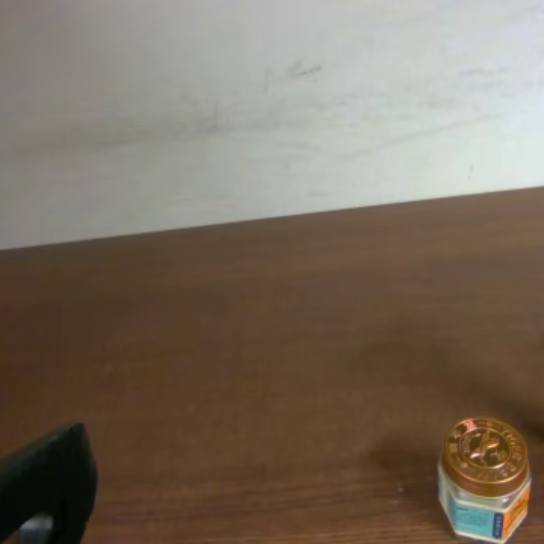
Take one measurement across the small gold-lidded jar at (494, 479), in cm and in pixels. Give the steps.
Real size ≈ 4.2 cm
Edge pixels: (438, 479), (531, 479)
Apparent size = 531 - 438 = 93 px
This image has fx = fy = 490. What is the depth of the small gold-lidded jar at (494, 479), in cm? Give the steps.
Distance from the camera = focal length * real size / apparent size = 490 * 4.2 / 93 = 22.1 cm
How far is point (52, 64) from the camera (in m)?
0.561
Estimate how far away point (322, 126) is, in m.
0.590
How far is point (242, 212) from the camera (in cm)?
64.6
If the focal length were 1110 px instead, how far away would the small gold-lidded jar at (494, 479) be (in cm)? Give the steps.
Distance from the camera = focal length * real size / apparent size = 1110 * 4.2 / 93 = 50.1 cm
